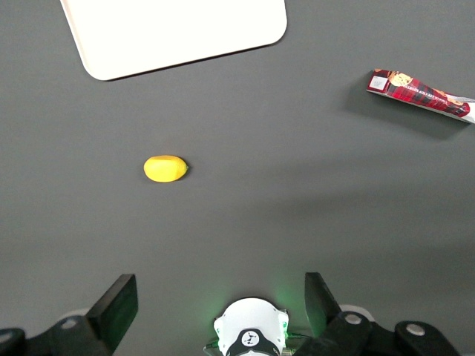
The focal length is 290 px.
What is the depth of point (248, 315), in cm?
69.1
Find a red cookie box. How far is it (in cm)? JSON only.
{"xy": [419, 95], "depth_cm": 48.5}
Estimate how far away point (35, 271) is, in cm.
67.1
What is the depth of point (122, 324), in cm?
13.1
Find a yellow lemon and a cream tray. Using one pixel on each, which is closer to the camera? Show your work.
Yellow lemon: at (165, 167), depth ≈ 56.2 cm
Cream tray: at (174, 34), depth ≈ 50.2 cm
Compare the depths: 50.2 < 56.2
Closer: cream tray
